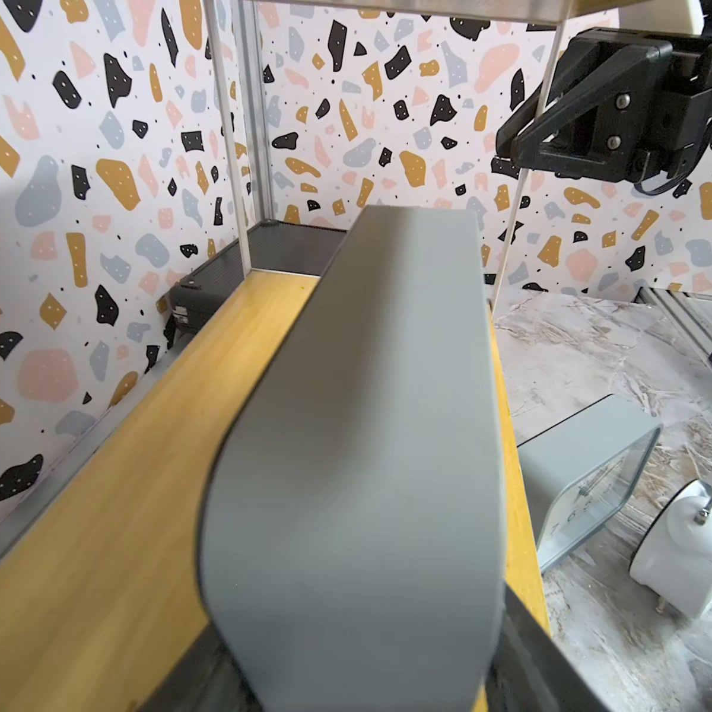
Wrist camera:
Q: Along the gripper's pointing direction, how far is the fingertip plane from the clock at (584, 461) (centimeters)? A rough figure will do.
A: ~15 centimeters
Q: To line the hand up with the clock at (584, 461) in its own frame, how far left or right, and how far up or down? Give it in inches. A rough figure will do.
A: right 6 inches and down 3 inches
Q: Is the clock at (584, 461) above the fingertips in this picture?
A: yes
